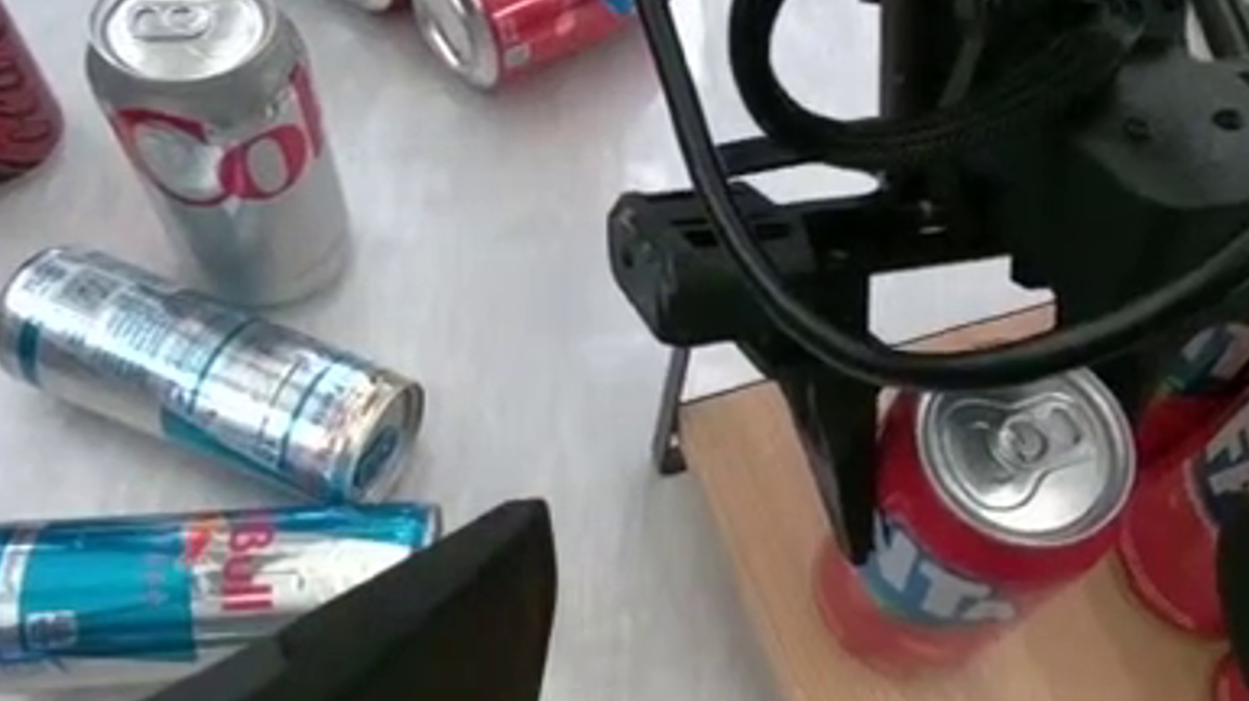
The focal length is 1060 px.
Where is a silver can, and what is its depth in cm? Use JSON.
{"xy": [199, 76], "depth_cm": 32.4}
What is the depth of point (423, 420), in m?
0.415
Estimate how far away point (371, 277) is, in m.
0.440
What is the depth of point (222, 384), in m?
0.354
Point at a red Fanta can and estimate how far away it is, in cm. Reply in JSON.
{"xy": [1007, 459], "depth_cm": 25.6}
